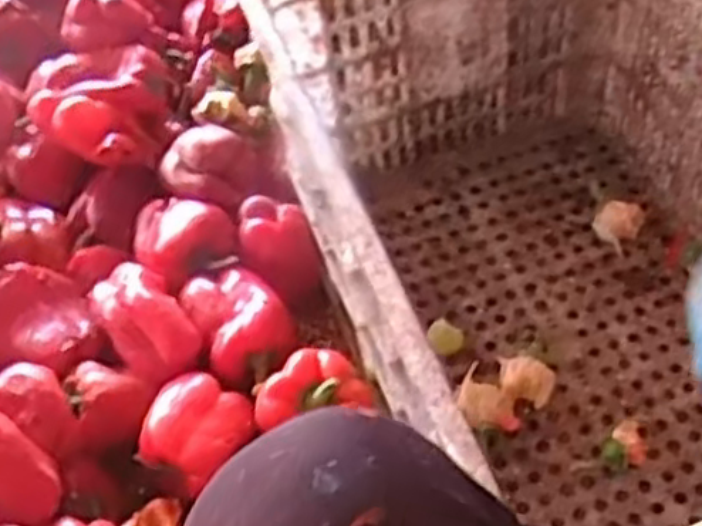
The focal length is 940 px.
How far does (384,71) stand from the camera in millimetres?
844

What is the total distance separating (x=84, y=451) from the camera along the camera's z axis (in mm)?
743

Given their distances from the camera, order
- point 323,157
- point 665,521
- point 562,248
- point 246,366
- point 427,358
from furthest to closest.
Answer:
point 562,248
point 246,366
point 665,521
point 323,157
point 427,358

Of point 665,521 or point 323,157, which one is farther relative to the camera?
point 665,521

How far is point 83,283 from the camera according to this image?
2.766 feet

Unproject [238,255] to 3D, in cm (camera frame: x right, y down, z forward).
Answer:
(-9.5, -0.6, 83.9)

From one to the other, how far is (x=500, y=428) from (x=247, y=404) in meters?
0.203

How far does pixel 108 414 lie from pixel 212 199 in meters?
0.216

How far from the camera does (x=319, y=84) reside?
0.830 meters

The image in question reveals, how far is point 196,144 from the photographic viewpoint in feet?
2.892

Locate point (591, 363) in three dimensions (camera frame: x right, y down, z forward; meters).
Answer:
(0.210, 0.087, 0.794)

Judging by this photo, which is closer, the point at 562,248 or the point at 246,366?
the point at 246,366

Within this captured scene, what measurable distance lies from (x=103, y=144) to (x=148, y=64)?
0.102 m

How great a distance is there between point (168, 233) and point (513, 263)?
308 mm

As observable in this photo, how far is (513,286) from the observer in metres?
0.847

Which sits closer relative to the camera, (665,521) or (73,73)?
(665,521)

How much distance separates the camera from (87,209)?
2.936 feet

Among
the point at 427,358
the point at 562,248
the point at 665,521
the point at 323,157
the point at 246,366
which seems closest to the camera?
the point at 427,358

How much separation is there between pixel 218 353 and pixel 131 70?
0.314 meters

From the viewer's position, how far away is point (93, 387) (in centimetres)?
75.7

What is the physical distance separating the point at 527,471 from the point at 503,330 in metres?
0.138

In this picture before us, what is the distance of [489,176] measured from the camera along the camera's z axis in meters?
0.933

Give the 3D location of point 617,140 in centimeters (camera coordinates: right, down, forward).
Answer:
(26.9, -12.4, 93.1)
